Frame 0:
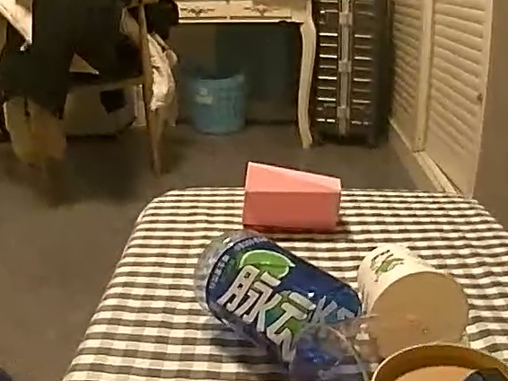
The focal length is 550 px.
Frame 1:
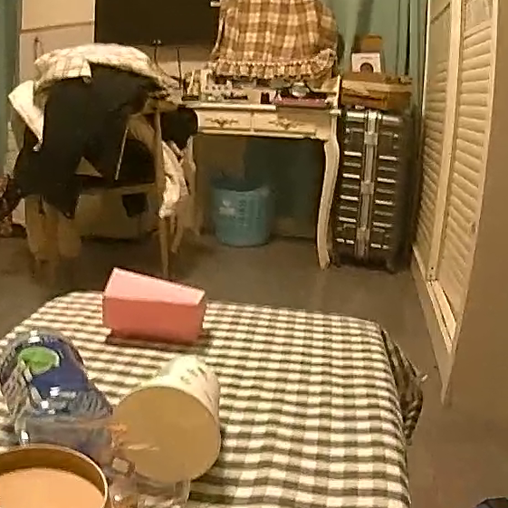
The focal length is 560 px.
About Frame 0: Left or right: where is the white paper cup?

Right.

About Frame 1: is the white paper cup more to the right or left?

Left.

